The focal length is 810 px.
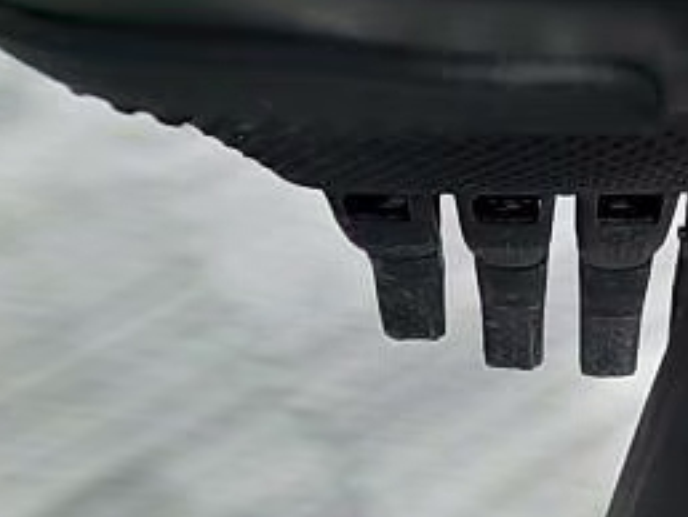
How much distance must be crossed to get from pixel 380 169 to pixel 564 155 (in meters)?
0.022

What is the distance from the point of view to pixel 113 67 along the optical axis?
70 millimetres

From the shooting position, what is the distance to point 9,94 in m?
0.669

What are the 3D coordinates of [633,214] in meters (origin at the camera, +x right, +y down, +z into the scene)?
(0.045, -0.007, 0.123)

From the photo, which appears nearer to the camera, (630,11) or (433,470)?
(630,11)

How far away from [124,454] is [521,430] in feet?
0.925

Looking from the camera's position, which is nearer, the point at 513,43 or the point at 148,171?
the point at 513,43

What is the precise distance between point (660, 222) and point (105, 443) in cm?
55.5

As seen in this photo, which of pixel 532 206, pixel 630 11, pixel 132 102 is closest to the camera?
pixel 630 11

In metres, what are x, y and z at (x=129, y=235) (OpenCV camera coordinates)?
(-0.146, -0.013, 0.649)

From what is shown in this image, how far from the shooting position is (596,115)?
0.061 meters

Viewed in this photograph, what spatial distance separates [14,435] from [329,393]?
205mm

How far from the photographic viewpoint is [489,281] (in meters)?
0.161

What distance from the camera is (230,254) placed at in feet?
2.119

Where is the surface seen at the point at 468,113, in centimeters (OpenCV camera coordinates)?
(0.9, -1.1, 6.3)

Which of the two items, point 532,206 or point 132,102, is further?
point 532,206

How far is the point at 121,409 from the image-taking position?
62.2 cm

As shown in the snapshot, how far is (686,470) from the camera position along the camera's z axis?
2.41 inches

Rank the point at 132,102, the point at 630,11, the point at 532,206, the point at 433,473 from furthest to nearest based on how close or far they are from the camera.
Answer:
1. the point at 433,473
2. the point at 532,206
3. the point at 132,102
4. the point at 630,11

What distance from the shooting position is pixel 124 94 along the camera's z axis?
0.074 metres

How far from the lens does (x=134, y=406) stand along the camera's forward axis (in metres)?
0.622

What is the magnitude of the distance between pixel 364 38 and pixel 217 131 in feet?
0.088

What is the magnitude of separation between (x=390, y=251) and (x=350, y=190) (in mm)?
42
